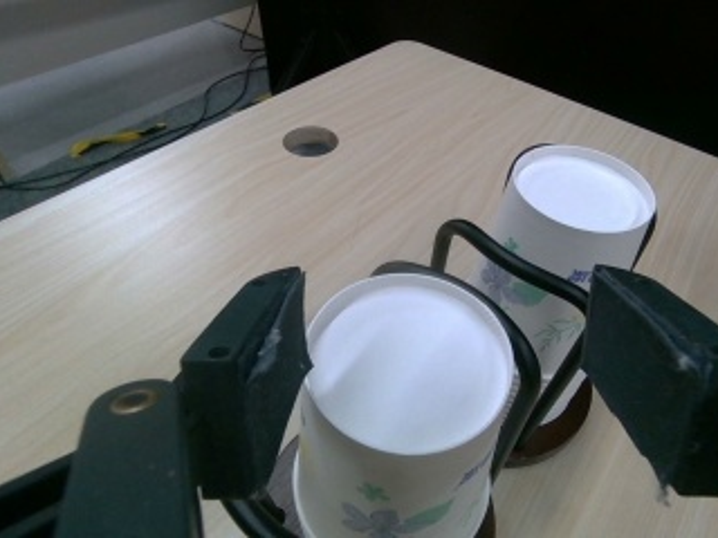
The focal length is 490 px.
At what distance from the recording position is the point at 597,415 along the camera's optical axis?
26.2 cm

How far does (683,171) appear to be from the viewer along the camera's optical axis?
42.5cm

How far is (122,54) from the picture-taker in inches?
65.70

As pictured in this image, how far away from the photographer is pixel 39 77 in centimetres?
149.3

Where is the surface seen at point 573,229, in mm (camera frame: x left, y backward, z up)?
(-73, -160, 13)

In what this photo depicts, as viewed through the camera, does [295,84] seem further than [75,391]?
Yes

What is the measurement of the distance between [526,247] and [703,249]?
10.75 inches

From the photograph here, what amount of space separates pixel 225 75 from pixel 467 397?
6.699ft

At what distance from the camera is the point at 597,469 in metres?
0.241

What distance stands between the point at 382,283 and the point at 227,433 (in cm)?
7.4

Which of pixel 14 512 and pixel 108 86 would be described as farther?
pixel 108 86

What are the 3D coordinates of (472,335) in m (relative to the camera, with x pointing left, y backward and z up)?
(-0.030, -0.127, -0.018)

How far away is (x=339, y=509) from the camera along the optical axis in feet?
0.438

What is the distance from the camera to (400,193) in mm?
393

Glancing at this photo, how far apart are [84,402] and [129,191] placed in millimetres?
180

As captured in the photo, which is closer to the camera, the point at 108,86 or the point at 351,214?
the point at 351,214

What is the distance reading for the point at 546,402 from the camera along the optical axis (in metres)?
0.201

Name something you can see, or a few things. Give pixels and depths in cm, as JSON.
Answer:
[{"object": "top cup", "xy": [407, 386], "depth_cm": 11.8}]
